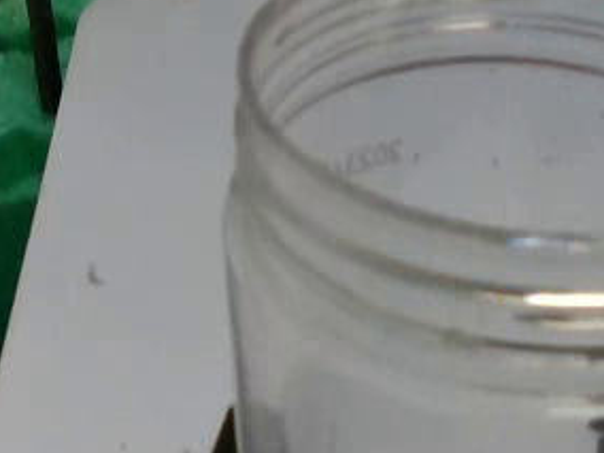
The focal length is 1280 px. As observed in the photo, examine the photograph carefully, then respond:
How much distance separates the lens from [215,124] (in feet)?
2.174

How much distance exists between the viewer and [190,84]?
0.701 meters

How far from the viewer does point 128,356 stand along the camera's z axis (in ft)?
1.768

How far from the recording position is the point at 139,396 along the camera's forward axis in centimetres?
51.8

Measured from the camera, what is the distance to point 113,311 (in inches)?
22.24

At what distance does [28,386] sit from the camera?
53.9cm

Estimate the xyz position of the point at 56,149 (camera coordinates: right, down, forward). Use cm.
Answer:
(-13.1, -4.1, 68.0)

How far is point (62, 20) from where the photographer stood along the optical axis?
0.916 metres

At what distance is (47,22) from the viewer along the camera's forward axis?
2.609 ft

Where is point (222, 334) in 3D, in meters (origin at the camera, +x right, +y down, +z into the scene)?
(-0.033, 0.045, 0.535)

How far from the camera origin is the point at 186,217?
605mm

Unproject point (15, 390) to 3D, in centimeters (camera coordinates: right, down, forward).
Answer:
(-12.1, 7.0, 53.9)
